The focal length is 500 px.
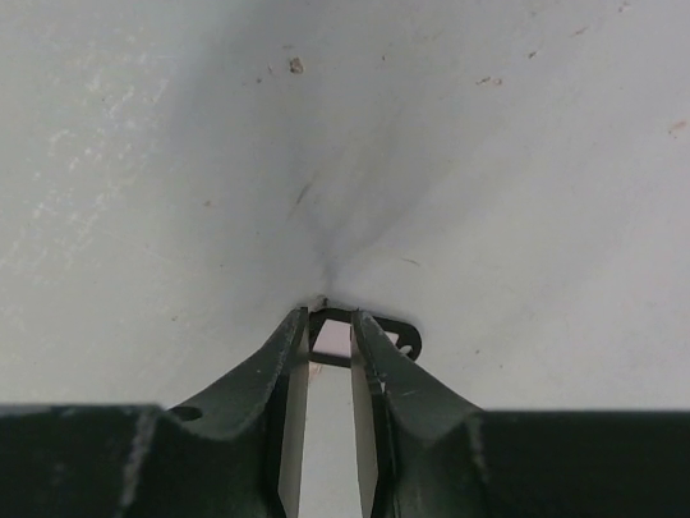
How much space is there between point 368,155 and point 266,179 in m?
0.032

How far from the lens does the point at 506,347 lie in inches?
7.87

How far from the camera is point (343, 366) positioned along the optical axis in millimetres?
183

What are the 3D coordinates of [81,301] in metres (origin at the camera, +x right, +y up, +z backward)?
(-0.081, -0.013, -0.151)

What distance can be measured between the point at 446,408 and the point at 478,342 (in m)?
0.124

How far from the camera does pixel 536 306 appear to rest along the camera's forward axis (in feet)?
0.637

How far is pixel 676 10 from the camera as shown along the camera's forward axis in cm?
15.6

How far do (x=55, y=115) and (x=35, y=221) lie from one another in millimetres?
31

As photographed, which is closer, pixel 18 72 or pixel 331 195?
pixel 18 72

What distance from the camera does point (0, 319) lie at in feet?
0.484

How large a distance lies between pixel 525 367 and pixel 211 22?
0.562 feet

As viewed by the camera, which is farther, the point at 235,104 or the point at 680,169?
the point at 680,169

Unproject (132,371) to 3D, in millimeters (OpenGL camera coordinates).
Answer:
(-72, -38, -166)

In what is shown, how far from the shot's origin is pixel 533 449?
0.033m

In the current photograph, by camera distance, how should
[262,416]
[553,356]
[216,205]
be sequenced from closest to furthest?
[262,416]
[216,205]
[553,356]

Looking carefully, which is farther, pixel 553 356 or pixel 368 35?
pixel 553 356

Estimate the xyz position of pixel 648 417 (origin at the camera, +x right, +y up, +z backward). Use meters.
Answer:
(0.021, -0.011, -0.034)

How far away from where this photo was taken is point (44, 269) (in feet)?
0.473

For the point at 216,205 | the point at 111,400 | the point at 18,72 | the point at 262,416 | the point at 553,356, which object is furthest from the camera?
the point at 553,356

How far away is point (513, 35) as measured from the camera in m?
0.148

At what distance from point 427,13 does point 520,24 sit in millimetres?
29

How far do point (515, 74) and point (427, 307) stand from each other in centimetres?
8.2

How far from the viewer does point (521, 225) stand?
177mm
